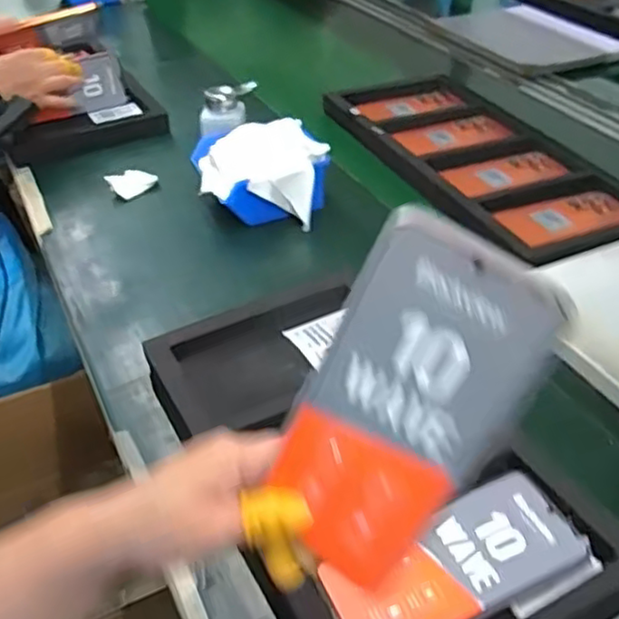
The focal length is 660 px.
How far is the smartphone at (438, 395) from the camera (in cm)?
28.7
